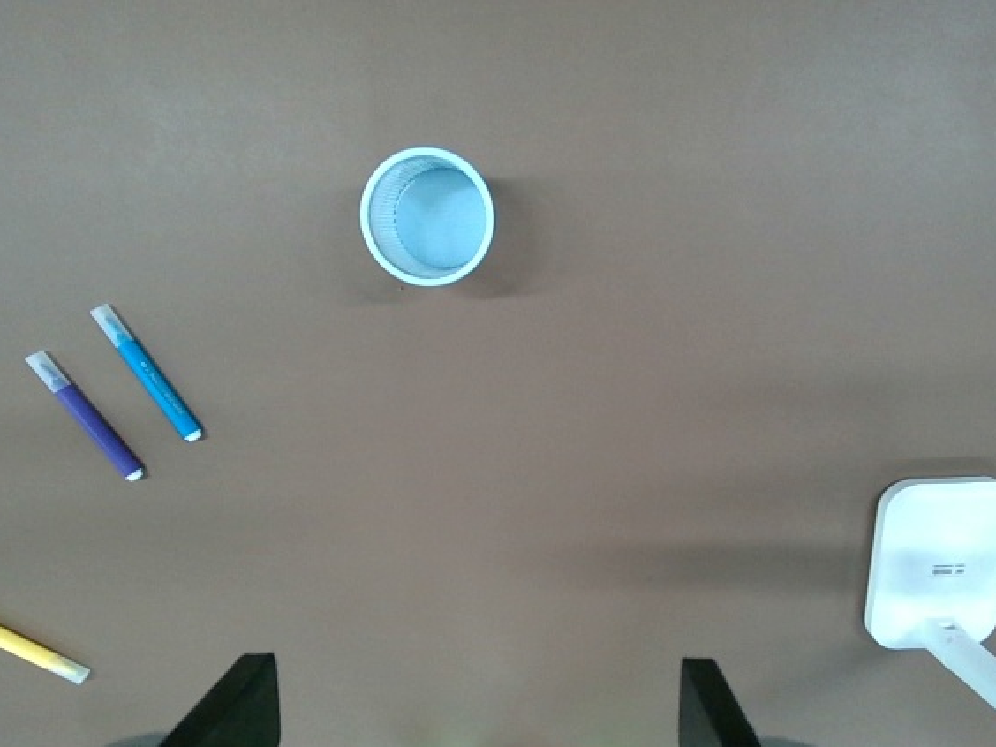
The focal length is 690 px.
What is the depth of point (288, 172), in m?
0.542
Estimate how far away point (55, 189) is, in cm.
54.7
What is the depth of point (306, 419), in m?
0.600
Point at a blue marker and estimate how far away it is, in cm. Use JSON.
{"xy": [129, 348], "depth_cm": 57.5}
